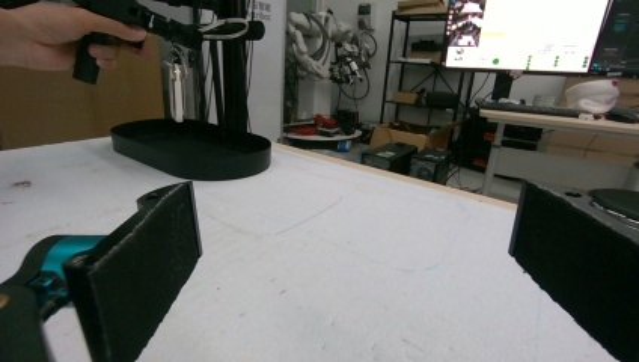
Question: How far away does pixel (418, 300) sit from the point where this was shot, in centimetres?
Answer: 22.5 cm

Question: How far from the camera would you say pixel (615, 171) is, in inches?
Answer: 58.2 in

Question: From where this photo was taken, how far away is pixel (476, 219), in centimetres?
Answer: 35.1 cm

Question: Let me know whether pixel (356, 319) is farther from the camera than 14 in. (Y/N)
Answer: N

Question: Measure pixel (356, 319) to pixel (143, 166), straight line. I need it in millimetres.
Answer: 382 mm

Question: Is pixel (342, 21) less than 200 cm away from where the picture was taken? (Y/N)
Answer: N

